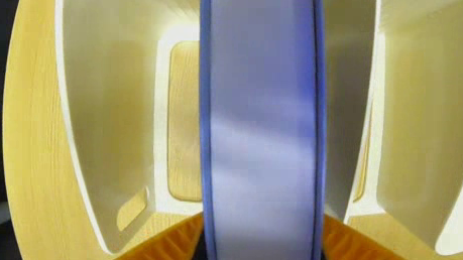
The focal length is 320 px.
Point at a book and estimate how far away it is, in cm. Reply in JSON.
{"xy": [262, 162], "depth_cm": 9.6}
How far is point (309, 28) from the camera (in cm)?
9.7
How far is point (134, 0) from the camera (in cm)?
20.4
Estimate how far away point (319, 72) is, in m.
0.097
